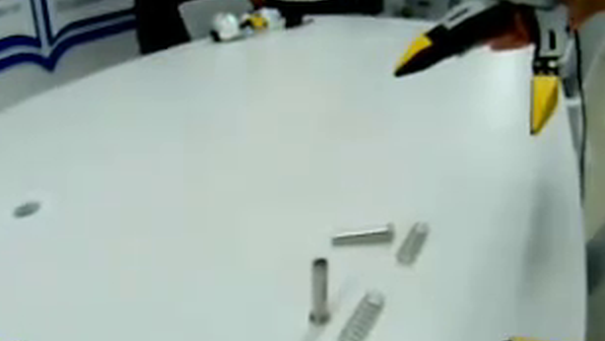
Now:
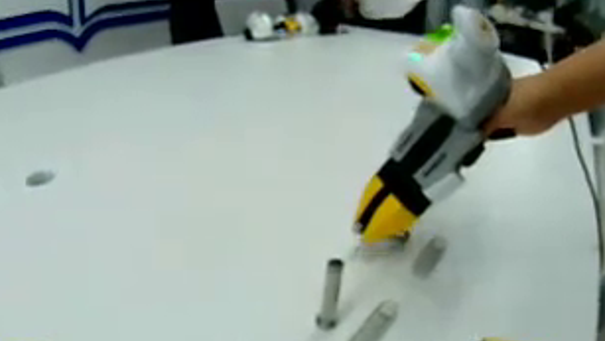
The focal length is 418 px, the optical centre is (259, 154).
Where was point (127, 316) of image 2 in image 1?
[128, 336]
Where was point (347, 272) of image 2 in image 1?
[333, 269]
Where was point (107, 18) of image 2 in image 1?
[74, 35]
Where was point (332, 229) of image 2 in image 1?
[316, 230]
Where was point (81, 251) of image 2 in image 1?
[76, 277]
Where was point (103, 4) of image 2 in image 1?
[68, 22]
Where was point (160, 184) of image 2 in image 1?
[144, 201]
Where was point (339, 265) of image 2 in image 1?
[324, 263]
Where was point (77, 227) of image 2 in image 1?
[69, 254]
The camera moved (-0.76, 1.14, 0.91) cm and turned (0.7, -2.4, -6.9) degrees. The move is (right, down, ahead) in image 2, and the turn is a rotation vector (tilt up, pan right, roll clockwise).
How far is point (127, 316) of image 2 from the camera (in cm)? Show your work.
Same point in image 1: (128, 336)
Lens distortion: too large to triangulate
Depth ≈ 29.0 cm
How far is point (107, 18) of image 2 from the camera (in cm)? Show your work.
Same point in image 1: (74, 35)
Lens distortion: too large to triangulate
Depth ≈ 226.8 cm
